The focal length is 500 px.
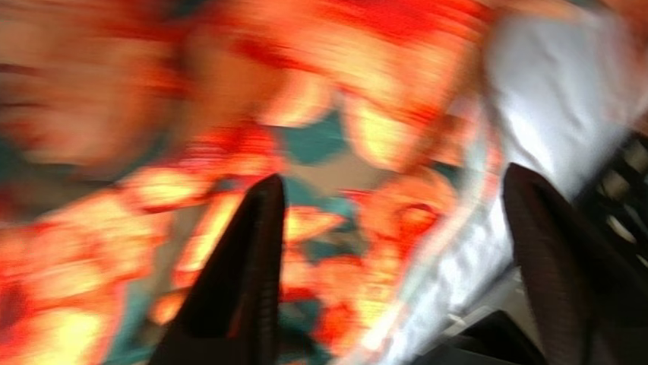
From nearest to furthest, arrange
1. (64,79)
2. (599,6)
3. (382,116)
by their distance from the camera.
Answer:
(64,79) → (382,116) → (599,6)

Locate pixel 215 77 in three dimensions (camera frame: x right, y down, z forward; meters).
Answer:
(-0.071, -0.069, 0.333)

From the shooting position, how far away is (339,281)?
359 mm

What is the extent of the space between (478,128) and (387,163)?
97 millimetres

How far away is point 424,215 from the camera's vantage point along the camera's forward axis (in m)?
0.383

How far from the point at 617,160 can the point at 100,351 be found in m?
0.487

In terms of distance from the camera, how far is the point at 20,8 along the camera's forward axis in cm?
28.2

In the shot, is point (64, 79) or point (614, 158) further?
point (614, 158)

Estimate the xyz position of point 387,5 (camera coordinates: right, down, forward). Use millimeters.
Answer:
(48, -132, 373)

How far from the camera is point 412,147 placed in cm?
38.5

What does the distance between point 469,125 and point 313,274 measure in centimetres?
18.3

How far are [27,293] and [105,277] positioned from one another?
0.136ft

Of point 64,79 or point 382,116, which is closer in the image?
point 64,79

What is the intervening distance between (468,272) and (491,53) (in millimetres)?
191

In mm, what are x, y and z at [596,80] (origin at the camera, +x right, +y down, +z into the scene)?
(268, -100, 472)

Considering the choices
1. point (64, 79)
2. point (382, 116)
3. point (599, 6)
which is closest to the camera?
point (64, 79)

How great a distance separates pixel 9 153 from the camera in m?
0.288

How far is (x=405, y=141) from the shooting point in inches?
15.04

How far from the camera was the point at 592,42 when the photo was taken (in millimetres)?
470

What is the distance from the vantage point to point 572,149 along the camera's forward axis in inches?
18.17

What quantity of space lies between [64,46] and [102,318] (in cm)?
16.0

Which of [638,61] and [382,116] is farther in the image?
[638,61]

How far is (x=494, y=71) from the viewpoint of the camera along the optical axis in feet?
1.385
